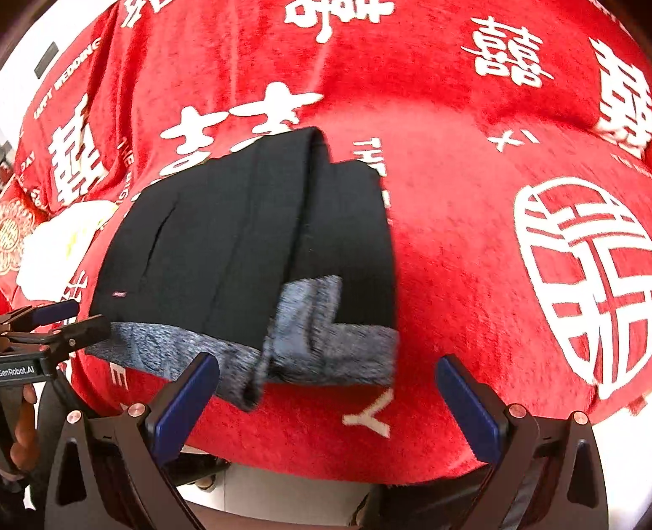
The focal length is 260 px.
> Point (x=520, y=392) is it farther from camera than point (x=538, y=179)? (Y/N)
N.
> Is it point (x=323, y=466) or point (x=544, y=206) that's farther from the camera?
point (x=544, y=206)
> Range to point (x=336, y=423) (inches)? Just the number.
6.3
> farther from camera: point (x=384, y=443) or point (x=238, y=407)?
point (x=384, y=443)
> how far away is point (x=323, y=466) from point (x=538, y=179)
In inches, please. Just the number.
16.9
